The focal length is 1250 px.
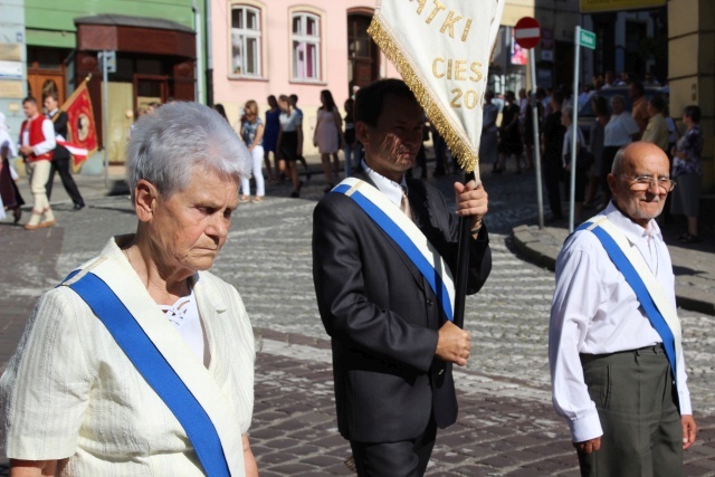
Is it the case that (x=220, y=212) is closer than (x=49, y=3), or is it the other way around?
(x=220, y=212)

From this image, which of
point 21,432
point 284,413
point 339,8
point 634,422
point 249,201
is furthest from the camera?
point 339,8

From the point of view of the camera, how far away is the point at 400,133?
152 inches

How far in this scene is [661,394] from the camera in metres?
4.22

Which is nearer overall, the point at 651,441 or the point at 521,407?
the point at 651,441

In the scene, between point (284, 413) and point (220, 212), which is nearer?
point (220, 212)

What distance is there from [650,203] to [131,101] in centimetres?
2776

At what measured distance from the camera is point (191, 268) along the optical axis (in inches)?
107

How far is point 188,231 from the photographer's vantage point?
2.68 meters

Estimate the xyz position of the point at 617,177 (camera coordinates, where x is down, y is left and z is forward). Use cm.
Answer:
(-21, -90, 435)

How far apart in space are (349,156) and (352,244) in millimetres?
19154

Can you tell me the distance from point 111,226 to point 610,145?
23.2ft

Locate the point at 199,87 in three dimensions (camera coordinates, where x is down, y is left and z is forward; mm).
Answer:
(-3962, 4152, 32906)

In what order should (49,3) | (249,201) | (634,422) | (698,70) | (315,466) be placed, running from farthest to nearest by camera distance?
(49,3) → (249,201) → (698,70) → (315,466) → (634,422)

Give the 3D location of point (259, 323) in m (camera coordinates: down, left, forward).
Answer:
(0.69, 0.80, 10.21)

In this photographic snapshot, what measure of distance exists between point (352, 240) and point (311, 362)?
4.83 m

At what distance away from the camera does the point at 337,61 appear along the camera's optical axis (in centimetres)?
3700

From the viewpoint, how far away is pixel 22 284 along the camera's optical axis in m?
12.4

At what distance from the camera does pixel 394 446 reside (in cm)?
381

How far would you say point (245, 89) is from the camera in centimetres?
3394

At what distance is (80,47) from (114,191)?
6105 millimetres

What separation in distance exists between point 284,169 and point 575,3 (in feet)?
85.4

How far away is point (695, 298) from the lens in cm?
1098
